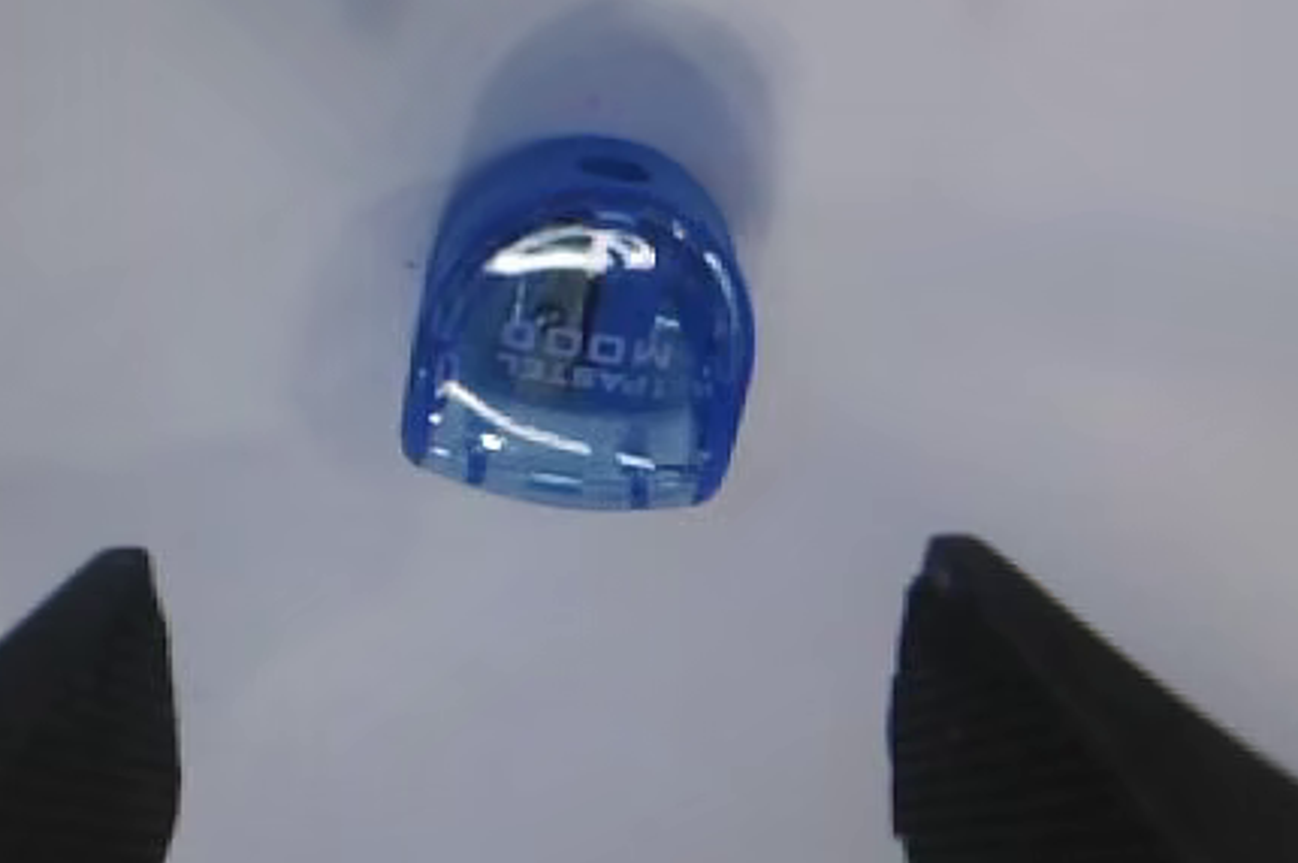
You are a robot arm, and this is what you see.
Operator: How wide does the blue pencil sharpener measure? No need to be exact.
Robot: Best guess: 35 mm.
